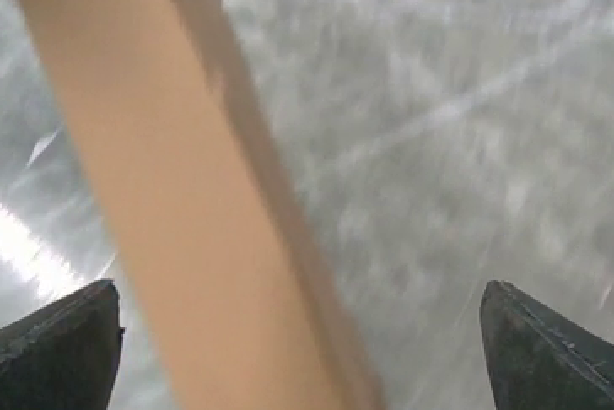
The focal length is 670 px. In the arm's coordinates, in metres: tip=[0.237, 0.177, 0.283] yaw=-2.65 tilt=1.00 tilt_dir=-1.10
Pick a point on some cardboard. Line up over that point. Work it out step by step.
Cardboard: at (255, 338)
Where the gripper would land: (301, 297)
Offset right in the picture ≈ -0.016 m
Offset up in the picture ≈ -0.014 m
Picture right, in the arm's axes = (cos(yaw), sin(yaw)) = (cos(-2.65), sin(-2.65)) = (-0.882, -0.472)
Picture up, in the arm's axes = (-sin(yaw), cos(yaw)) = (0.472, -0.882)
Move = offset right × picture right + offset up × picture up = -0.016 × (-0.882, -0.472) + (-0.014) × (0.472, -0.882) = (0.008, 0.020) m
Goal = tip + move = (0.237, 0.177) + (0.008, 0.020) = (0.245, 0.197) m
Length of the move = √(0.008² + 0.020²) = 0.022 m
Lined up before moving (within 0.02 m)? 0.022 ≥ 0.02, so no
